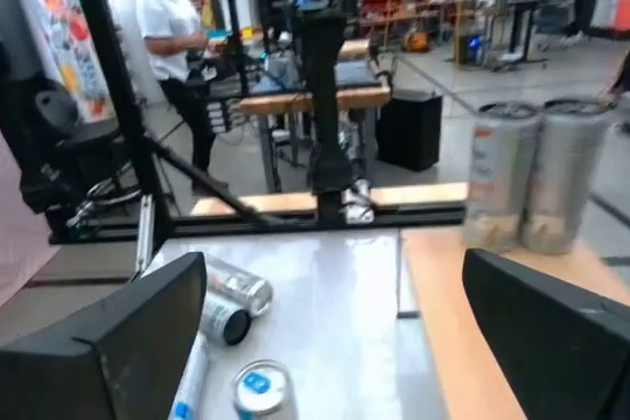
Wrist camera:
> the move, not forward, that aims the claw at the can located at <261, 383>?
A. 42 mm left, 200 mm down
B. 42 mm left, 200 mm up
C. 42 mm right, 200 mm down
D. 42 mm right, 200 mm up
A.
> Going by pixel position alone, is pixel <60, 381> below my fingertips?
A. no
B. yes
B.
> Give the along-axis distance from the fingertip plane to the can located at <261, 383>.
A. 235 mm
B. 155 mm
B.
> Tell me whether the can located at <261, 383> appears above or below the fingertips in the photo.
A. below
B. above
A.
